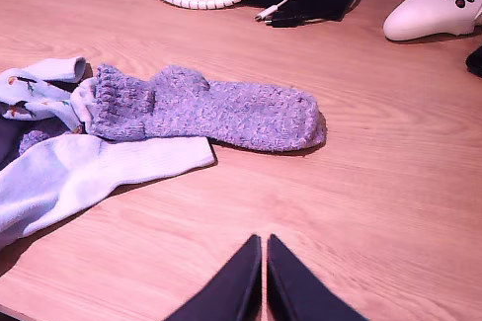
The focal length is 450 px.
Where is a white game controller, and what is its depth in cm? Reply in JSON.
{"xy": [445, 3], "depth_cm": 48.8}
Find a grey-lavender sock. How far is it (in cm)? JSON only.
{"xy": [255, 117], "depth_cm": 41.8}
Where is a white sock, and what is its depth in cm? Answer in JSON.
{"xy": [66, 172], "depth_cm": 39.9}
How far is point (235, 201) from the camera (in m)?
0.373
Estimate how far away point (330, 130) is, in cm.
42.4
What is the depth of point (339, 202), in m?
0.367
